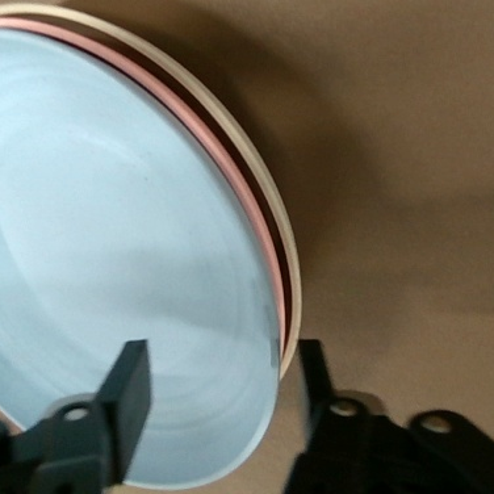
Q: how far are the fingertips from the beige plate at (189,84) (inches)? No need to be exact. Approximately 4 inches
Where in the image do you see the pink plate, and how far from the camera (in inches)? (128,61), 6 inches
